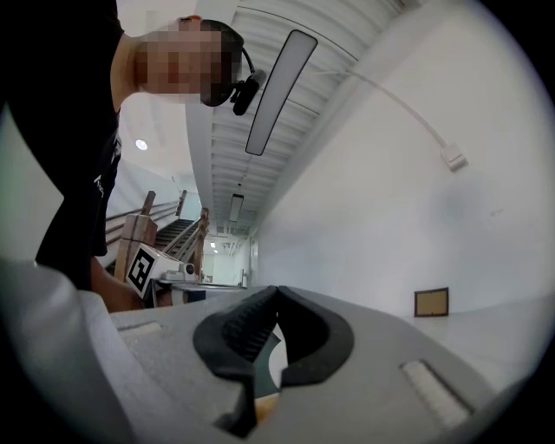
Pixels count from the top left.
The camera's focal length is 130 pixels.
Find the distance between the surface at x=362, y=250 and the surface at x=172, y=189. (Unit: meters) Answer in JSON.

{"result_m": 4.16}

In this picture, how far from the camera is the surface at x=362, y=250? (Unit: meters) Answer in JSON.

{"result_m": 0.60}

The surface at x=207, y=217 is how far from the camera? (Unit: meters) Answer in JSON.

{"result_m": 2.24}

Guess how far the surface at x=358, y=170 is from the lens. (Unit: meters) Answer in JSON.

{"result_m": 0.66}

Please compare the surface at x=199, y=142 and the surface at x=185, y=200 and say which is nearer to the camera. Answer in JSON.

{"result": "surface at x=199, y=142"}

